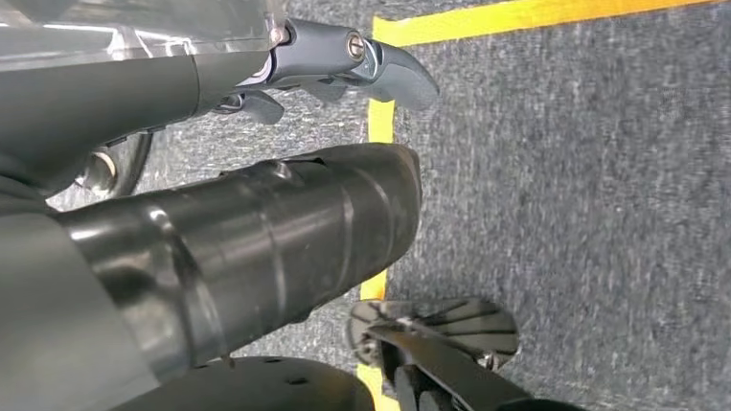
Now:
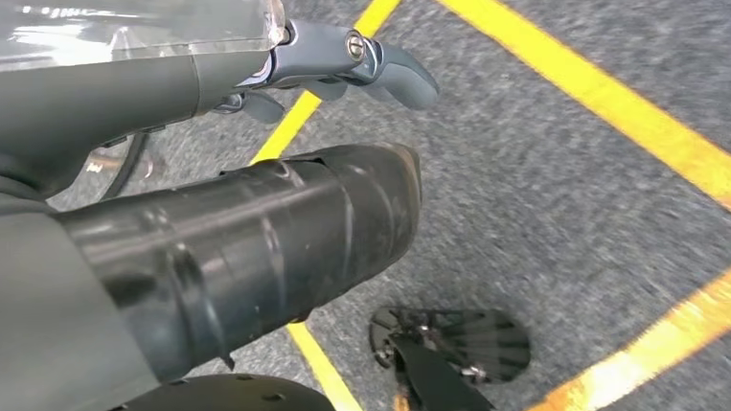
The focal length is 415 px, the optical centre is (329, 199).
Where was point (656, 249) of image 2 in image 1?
[629, 232]
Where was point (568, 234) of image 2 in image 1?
[545, 226]
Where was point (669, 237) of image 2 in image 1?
[639, 219]
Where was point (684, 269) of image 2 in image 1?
[657, 248]
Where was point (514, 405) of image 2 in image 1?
hidden
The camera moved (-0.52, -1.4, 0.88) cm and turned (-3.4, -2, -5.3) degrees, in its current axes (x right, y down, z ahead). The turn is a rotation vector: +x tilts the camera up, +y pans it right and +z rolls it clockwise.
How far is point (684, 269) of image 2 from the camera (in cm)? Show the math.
Same point in image 1: (657, 248)
Lens distortion: small
Without the rotation = (657, 248) rotated by (3.4, 2, 5.3) degrees = (674, 256)
Disparity in y = 256 − 269 = -13 px
Pixels from centre = 256 − 199 = 57 px
Depth = (focal length × move down − pixels from centre × move ahead) ÷ disparity = (415 × (-1.4) − 57 × 0.88) ÷ (-13) = (-581 − 50.16) ÷ (-13) = -631.16 ÷ (-13) = 48.6 cm
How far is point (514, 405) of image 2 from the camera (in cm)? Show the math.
Same point in image 1: hidden, so can't triangulate
Estimated depth ≈ 56.6 cm
